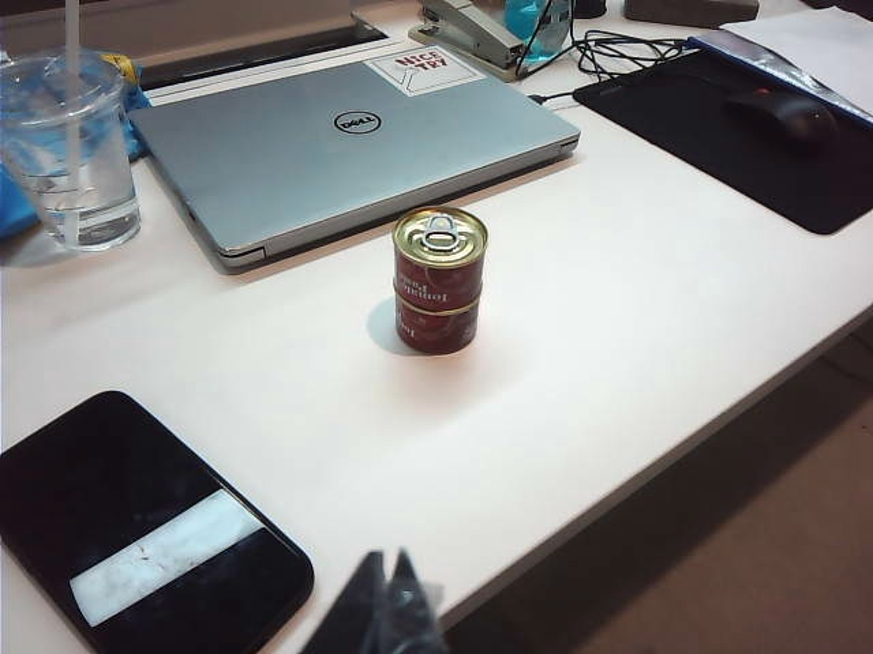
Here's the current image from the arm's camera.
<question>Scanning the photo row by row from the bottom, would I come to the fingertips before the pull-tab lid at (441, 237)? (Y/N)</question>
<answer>Y.</answer>
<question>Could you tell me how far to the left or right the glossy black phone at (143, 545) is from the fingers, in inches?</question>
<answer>Looks like 5.1 inches left.</answer>
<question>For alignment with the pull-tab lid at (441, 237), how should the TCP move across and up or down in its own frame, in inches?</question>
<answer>You'd move 0.1 inches right and 1.8 inches down.</answer>
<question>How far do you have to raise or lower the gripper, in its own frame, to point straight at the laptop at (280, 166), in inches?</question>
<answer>Move 1.7 inches down.</answer>
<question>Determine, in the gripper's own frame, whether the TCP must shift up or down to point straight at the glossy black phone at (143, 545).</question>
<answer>Move down.</answer>
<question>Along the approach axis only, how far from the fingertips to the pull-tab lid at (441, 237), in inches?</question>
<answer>Looks like 10.5 inches.</answer>
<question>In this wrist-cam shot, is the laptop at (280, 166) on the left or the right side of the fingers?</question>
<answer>Left.</answer>
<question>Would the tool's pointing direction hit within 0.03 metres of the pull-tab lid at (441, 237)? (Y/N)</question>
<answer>N.</answer>
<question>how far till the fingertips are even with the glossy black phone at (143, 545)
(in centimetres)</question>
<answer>That'd be 13.1 centimetres.</answer>
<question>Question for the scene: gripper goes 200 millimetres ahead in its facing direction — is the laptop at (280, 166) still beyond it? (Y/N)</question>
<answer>Y.</answer>
